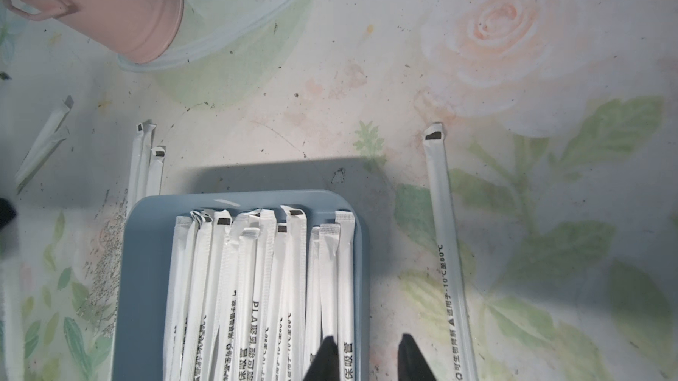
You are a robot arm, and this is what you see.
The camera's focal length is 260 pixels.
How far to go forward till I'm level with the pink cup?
0.197 m
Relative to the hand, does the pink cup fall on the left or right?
Left
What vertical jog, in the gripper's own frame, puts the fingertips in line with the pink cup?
0.130 m up
